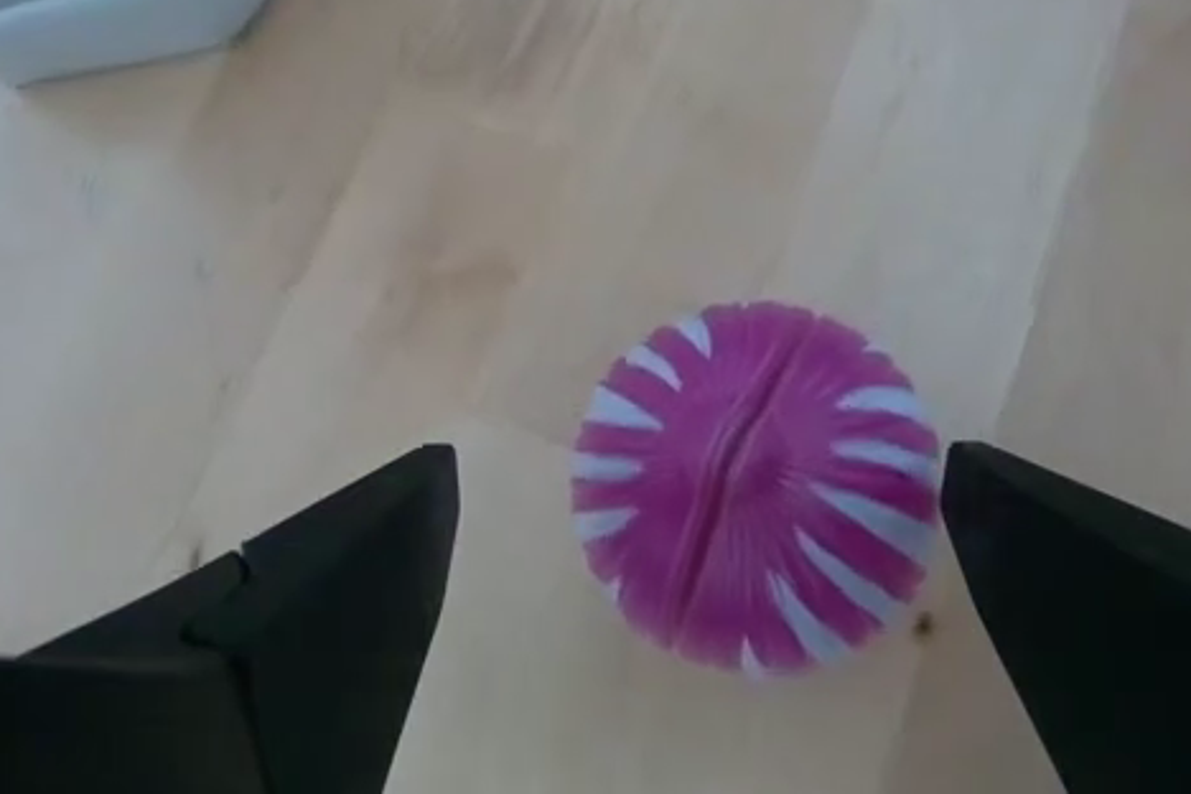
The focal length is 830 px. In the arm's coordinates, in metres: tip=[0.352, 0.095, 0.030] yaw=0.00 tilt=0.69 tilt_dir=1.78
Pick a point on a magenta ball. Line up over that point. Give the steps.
Magenta ball: at (754, 472)
Where the gripper would land: (709, 487)
Offset right in the picture ~ 0.007 m
Offset up in the picture ~ 0.002 m
Picture right, in the arm's axes = (cos(yaw), sin(yaw)) = (cos(0.00), sin(0.00)) = (1.000, 0.000)
Picture up, in the arm's axes = (-sin(yaw), cos(yaw)) = (0.000, 1.000)
Move = offset right * picture right + offset up * picture up = 0.007 * (1.000, 0.000) + 0.002 * (0.000, 1.000) = (0.007, 0.002) m
New position = tip + move = (0.352, 0.095) + (0.007, 0.002) = (0.359, 0.097) m
Distance to move = sqrt(0.007**2 + 0.002**2) = 0.007 m
Lined up before moving (within 0.02 m)? 0.007 < 0.02, so yes
